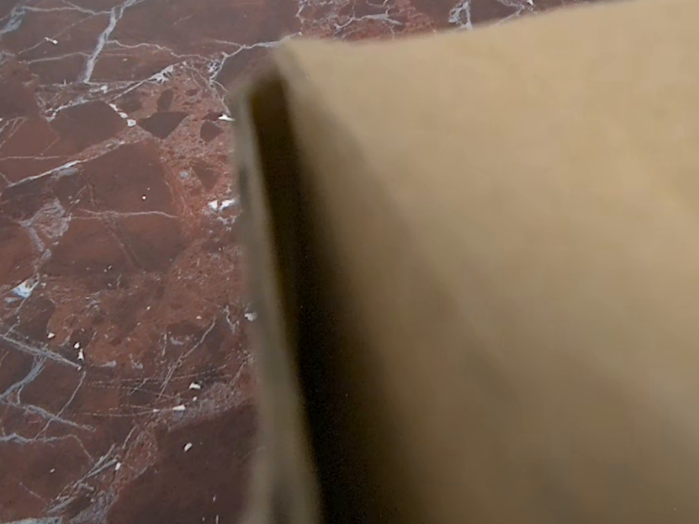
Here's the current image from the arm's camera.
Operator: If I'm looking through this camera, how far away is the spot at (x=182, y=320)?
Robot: roughly 29.7 cm
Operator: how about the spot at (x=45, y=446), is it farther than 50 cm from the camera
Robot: no
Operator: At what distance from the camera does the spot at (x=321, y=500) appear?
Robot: roughly 8.9 cm
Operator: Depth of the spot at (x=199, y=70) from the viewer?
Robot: roughly 39.1 cm
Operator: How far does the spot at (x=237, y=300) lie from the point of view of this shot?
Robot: roughly 30.4 cm
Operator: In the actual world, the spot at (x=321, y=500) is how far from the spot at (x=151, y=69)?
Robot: roughly 36.9 cm
